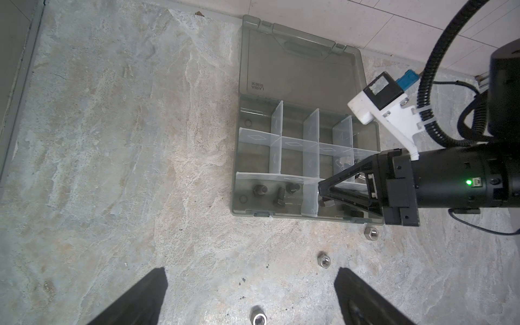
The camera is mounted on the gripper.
Q: Drawing a vertical line through the small silver nut @ [371, 231], how many of the screw @ [279, 202] and the small silver nut @ [371, 231] lie strictly to its right in the picture: one or none?
A: none
Q: If this photo were flipped horizontally, left to right, would the screw @ [279, 202] be on the right or left side of the small silver nut @ [371, 231]?
A: right
Q: Working up from the photo's lower edge, would the screw @ [279, 202] be met sooner than the lid @ [296, 67]?
A: yes
Q: Taking the top-left corner as the origin, which would have the minimum y pixel coordinate, the small silver nut @ [371, 231] or the lid @ [296, 67]?
A: the lid
